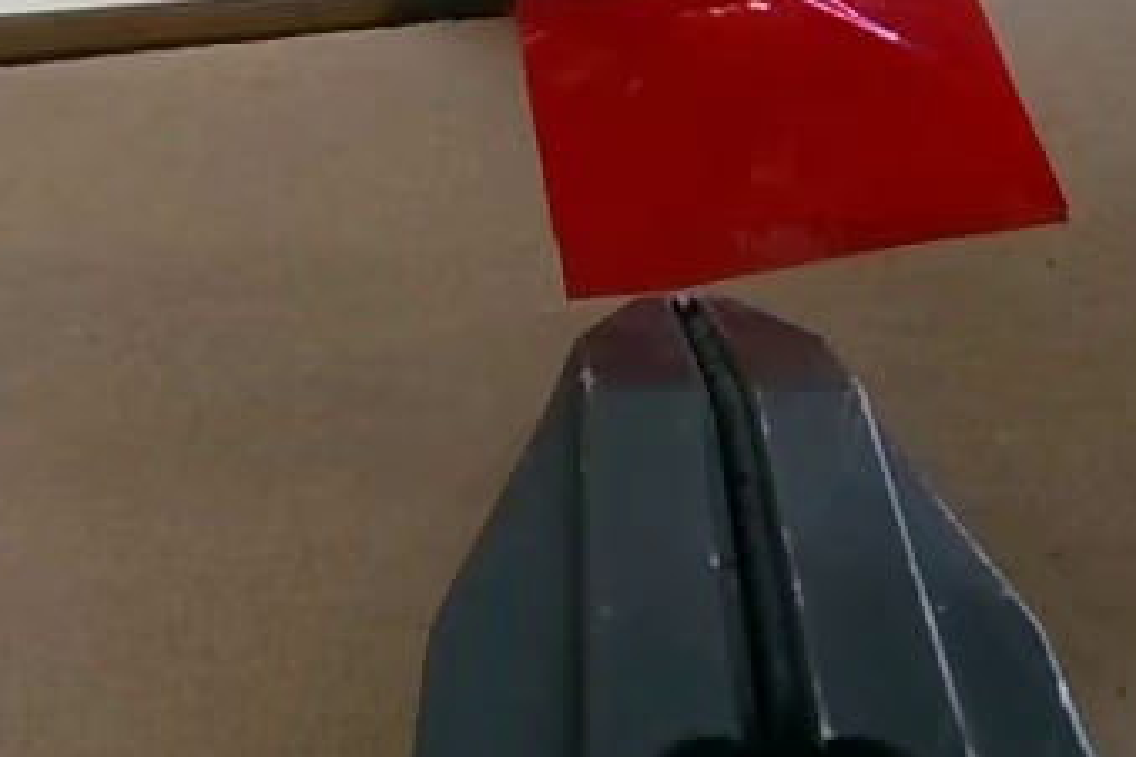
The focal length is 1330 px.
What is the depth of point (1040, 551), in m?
0.101
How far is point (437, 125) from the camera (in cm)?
11.8
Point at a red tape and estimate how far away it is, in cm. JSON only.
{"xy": [748, 108], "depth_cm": 12.0}
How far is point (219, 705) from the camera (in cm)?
9.0
